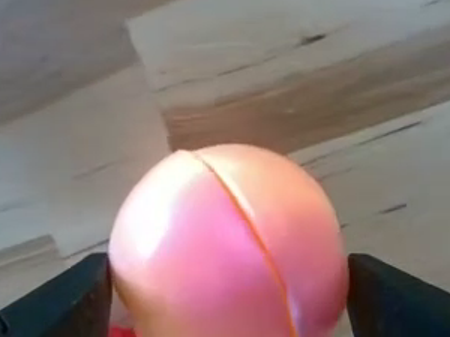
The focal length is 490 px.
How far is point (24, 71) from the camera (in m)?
0.12
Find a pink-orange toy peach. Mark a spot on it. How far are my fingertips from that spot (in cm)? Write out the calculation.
Where the fingertips would meet: at (239, 279), depth ≈ 11.0 cm
Pink-orange toy peach: at (227, 285), depth ≈ 9.2 cm
Forward = object depth − fingertip depth = 9.2 − 11.0 = -1.8 cm
Right of the fingertips ≈ -0.4 cm
Down from the fingertips ≈ -0.2 cm
Total distance = √(forward² + right² + down²) = √((-1.8)² + (-0.4)² + (-0.2)²) = 1.9 cm
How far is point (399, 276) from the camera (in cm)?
9.3
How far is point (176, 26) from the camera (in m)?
0.11
